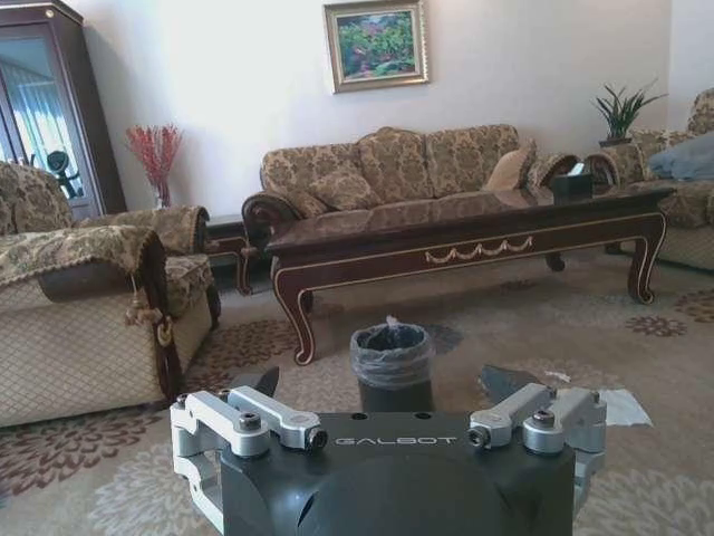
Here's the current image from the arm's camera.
please estimate depth for the table at (447, 235)
Answer in meters. Round it. Number only.
1.8
What distance is there between the table at (447, 235) and the trash bin at (393, 366) (meters)? Round it. Number only.
0.7
How far is the trash bin at (393, 366) from where the picture was taken (meters)? Round it. Number only.
1.2
